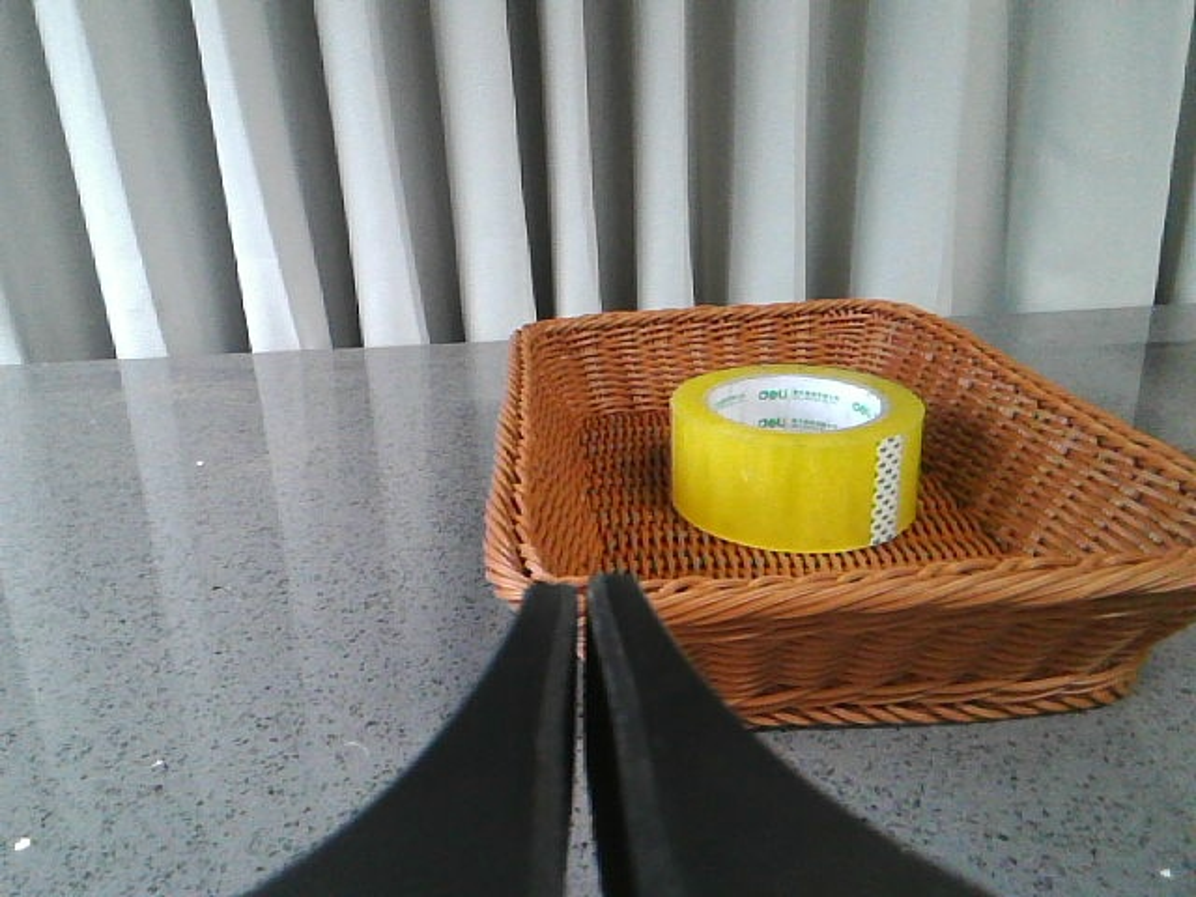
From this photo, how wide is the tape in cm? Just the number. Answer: 10.6
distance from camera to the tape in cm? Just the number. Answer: 37.3
